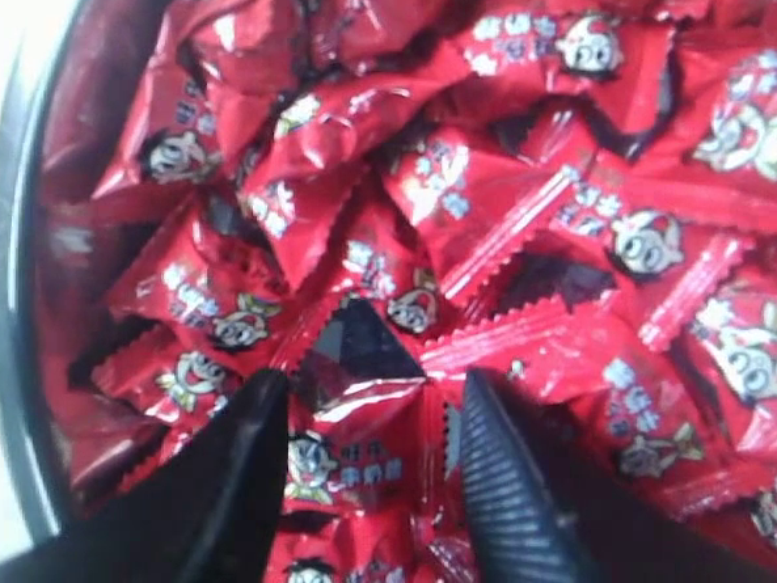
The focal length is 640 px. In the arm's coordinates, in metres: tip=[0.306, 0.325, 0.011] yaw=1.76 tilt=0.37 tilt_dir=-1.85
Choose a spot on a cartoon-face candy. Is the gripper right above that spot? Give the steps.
Cartoon-face candy: pixel (743, 138)
Where the gripper would land: (398, 383)
Offset right in the image ~ 0.055 m
Offset up in the image ~ 0.053 m
Image right, in the arm's axes = (cos(yaw), sin(yaw)) = (cos(1.76), sin(1.76)) = (-0.188, 0.982)
Image up, in the arm's axes = (-sin(yaw), cos(yaw)) = (-0.982, -0.188)
Move = offset right * image right + offset up * image up = 0.055 * (-0.188, 0.982) + 0.053 * (-0.982, -0.188) = (-0.062, 0.044) m
New position = tip + move = (0.306, 0.325) + (-0.062, 0.044) = (0.244, 0.369) m
Distance to move = sqrt((-0.062)**2 + 0.044**2) = 0.076 m
Lined up (within 0.02 m)? 0.076 >= 0.02, so no
